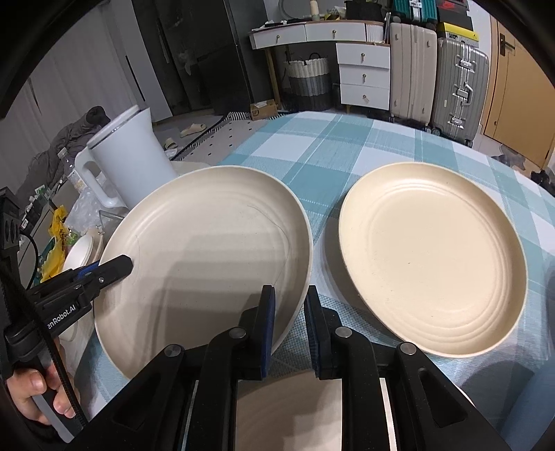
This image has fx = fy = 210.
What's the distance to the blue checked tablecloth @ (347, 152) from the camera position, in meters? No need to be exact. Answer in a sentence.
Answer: The range from the camera to the blue checked tablecloth @ (347, 152) is 0.28 meters.
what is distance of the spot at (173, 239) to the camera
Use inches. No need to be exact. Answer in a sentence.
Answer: The z-distance from the camera to the spot at (173, 239) is 7 inches.
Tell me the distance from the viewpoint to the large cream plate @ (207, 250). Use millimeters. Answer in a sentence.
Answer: From the viewpoint of this photo, the large cream plate @ (207, 250) is 174 millimeters away.
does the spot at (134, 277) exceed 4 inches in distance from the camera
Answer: Yes.
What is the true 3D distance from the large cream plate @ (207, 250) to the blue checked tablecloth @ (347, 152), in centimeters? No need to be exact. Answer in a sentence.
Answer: The segment joining the large cream plate @ (207, 250) and the blue checked tablecloth @ (347, 152) has a length of 23 centimeters.
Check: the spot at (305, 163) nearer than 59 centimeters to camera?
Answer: Yes.
